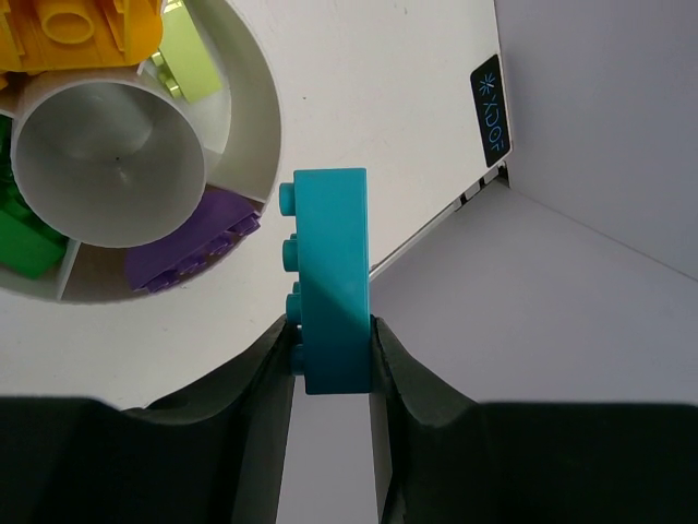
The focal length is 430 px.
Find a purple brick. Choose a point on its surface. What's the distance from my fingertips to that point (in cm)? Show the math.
Where the fingertips would meet: at (331, 316), depth ≈ 14.9 cm
Purple brick: at (224, 215), depth ≈ 18.4 cm
Ahead = object depth - fingertip depth = 18.4 - 14.9 = 3.5 cm
Right of the fingertips ≈ -4.8 cm
Down from the fingertips ≈ -3.9 cm
Total distance = √(ahead² + right² + down²) = √(3.5² + (-4.8)² + (-3.9)²) = 7.1 cm
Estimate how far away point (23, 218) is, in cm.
17.4
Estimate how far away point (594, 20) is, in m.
0.294
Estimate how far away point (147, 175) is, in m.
0.203
